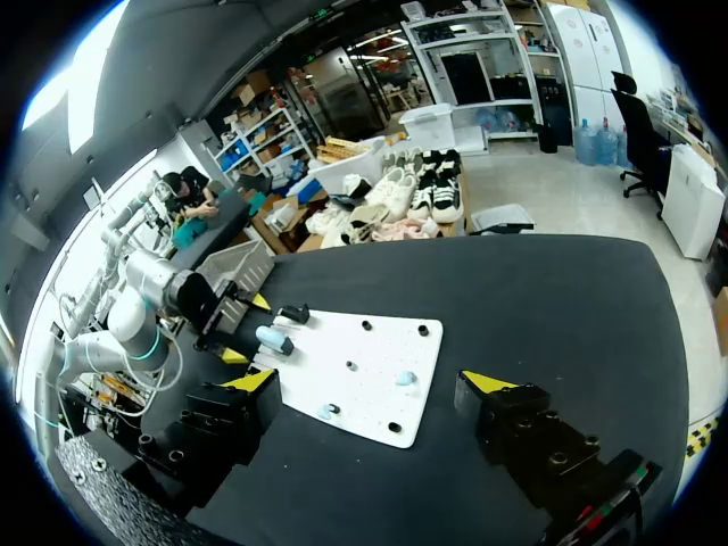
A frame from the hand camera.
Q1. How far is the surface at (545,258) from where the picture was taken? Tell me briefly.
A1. The scene depth at the surface at (545,258) is 28.3 centimetres.

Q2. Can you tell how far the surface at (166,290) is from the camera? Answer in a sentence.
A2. The surface at (166,290) lies at roughly 28.8 centimetres from the camera.

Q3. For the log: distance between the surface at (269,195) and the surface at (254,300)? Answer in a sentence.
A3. distance from the surface at (269,195) to the surface at (254,300) is roughly 375.3 centimetres

